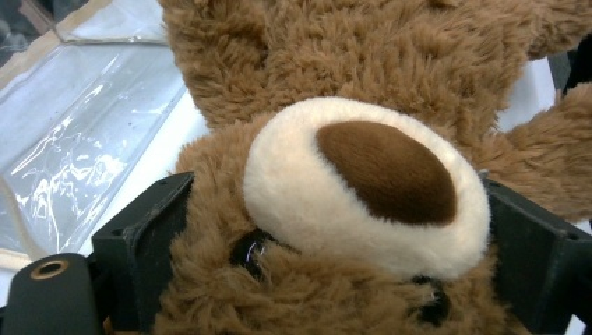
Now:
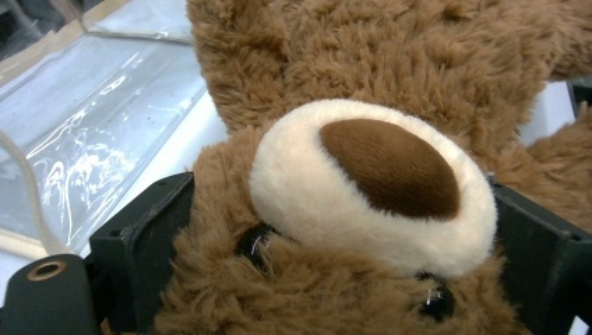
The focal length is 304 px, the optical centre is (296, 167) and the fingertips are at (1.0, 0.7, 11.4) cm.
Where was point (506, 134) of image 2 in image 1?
[487, 122]
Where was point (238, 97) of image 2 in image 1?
[217, 88]
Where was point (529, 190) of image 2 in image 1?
[509, 177]
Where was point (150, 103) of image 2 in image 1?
[130, 109]
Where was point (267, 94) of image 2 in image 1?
[249, 85]
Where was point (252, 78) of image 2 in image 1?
[232, 69]
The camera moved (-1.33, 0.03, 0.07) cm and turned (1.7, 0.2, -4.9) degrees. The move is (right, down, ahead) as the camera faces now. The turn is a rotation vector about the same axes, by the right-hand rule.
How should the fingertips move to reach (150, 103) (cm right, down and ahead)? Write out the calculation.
Same point in image 1: (130, 109)
Lens distortion: small
Without the rotation = (130, 109) rotated by (-1.7, -0.2, 4.9) degrees = (135, 104)
Shift in x = 135 − 150 = -15 px
Pixels from centre = 135 − 296 = -161 px
Depth = (focal length × move right − pixels from centre × move ahead) ÷ shift = (304 × (-1.33) − (-161) × 0.07) ÷ (-15) = (-404.32 − (-11.27)) ÷ (-15) = -393.05 ÷ (-15) = 26.2 cm
Right of the camera = (x − centre x) × depth ÷ focal length = (150 − 296) × 26.2 ÷ 304 = -12.6 cm
Down from the camera = (y − centre y) × depth ÷ focal length = (103 − 167) × 26.2 ÷ 304 = -5.5 cm
Offset = (right, down, depth) − fingertips = (-12.6, -5.5, 26.2) − (1.0, 0.7, 11.4) = (-13.6, -6.2, 14.8) cm
If I closed now, would that point be between the fingertips? no
